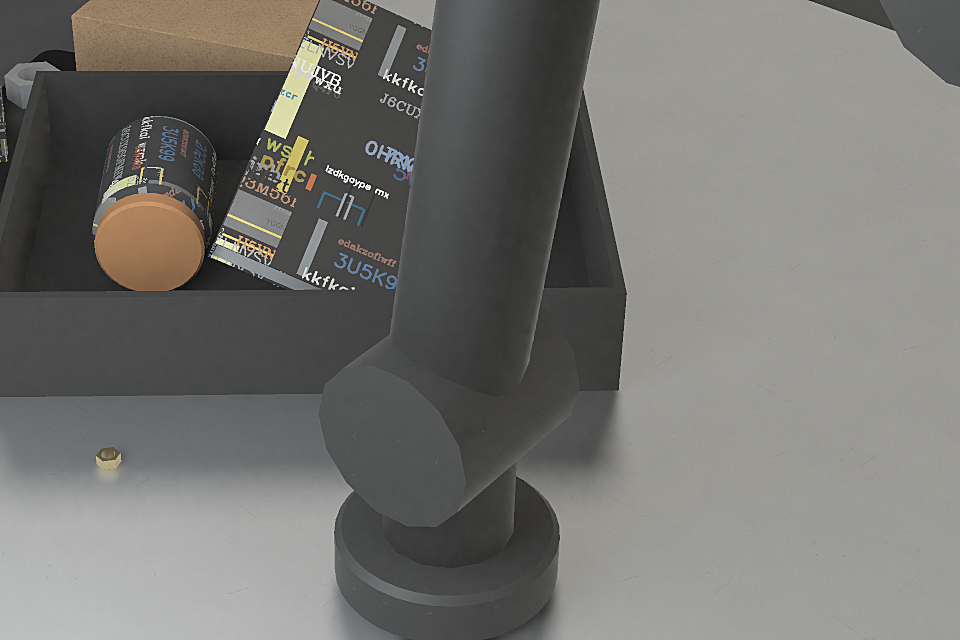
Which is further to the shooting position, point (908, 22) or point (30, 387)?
point (30, 387)

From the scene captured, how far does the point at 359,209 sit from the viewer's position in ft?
4.32

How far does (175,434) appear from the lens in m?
1.24

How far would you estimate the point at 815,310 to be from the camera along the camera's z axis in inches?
54.01

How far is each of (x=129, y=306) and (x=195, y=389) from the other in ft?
0.24

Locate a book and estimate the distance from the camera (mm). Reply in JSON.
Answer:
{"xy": [333, 157], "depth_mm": 1323}

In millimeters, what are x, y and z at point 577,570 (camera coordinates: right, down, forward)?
(56, 143, 1143)

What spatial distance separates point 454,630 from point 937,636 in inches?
10.55

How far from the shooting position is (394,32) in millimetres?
1371

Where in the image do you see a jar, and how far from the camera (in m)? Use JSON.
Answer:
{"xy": [155, 204], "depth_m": 1.313}

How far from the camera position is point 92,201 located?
145.6 cm

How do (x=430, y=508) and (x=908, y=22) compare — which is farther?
(x=430, y=508)

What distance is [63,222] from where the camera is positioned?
56.35 inches

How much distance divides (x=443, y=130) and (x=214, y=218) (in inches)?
21.16

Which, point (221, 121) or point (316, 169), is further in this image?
point (221, 121)

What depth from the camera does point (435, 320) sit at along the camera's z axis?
1.00m

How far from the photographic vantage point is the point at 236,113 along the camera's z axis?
1489mm

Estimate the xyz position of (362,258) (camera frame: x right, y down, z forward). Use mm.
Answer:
(-76, -40, 1303)

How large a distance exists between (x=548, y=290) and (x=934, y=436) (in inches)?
10.22
